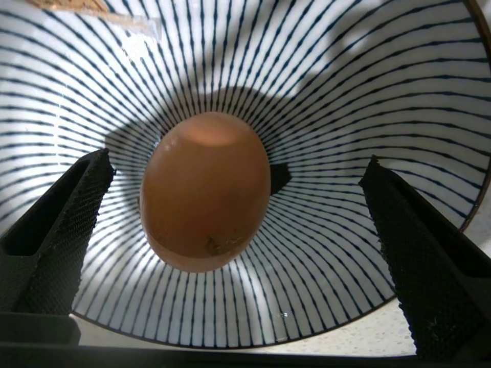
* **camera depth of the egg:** 4.1 inches.
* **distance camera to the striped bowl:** 4.5 inches.
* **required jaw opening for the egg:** 1.7 inches.
